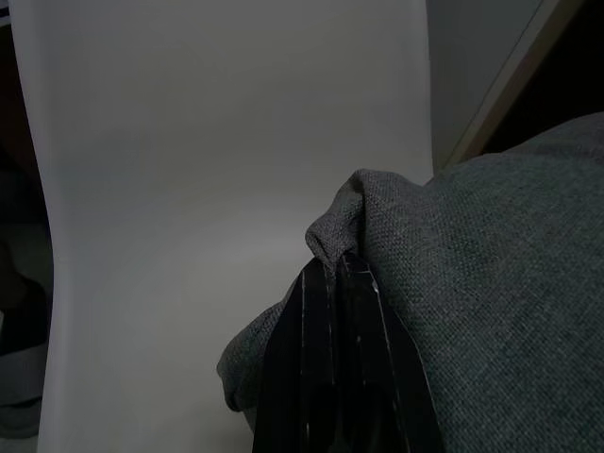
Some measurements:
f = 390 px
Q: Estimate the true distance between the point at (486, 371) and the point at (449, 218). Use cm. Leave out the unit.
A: 4.7
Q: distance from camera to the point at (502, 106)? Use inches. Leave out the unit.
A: 24.3
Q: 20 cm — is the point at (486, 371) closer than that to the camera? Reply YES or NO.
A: YES
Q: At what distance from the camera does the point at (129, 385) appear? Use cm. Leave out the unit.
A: 37.7
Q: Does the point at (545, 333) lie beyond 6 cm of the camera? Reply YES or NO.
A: YES
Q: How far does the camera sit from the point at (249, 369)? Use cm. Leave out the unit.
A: 10.3
